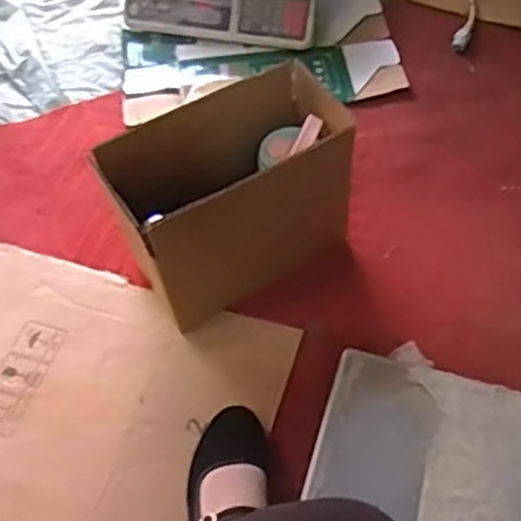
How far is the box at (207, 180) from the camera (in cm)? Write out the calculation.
Edges: (123, 236), (354, 121)
Real span ≈ 32.0 cm
Span in the image = √((354 − 123)² + (236 − 121)²) = 258 px
Focal length ≈ 700 px
Distance from the camera = focal length × real span / span in the image = 700 × 32.0 / 258 = 86.8 cm
